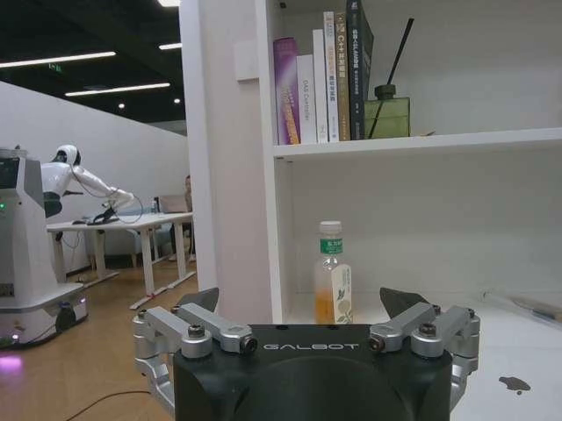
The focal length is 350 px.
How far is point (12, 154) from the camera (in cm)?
225.0
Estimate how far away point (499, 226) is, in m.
0.790
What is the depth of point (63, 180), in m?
2.635
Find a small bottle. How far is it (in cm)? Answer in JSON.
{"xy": [332, 274], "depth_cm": 61.7}
